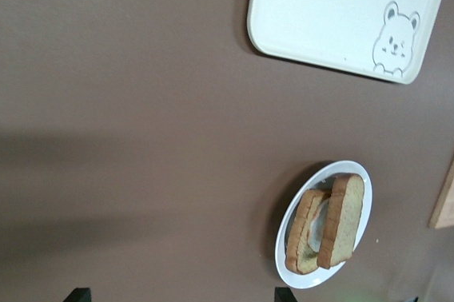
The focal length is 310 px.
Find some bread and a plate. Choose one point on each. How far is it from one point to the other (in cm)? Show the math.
Bread: at (345, 203), depth ≈ 44.2 cm
Plate: at (322, 180), depth ≈ 46.6 cm
Gap in the image plane ≈ 4.0 cm
Depth gap = 46.6 - 44.2 = 2.4 cm
Straight-line distance = √(gap in the image plane² + depth gap²) = √(4.0² + 2.4²) = 4.7 cm
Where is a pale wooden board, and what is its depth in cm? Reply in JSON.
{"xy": [444, 212], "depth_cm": 78.3}
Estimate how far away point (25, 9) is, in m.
0.241
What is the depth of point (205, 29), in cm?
32.2
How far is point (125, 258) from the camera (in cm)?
35.3
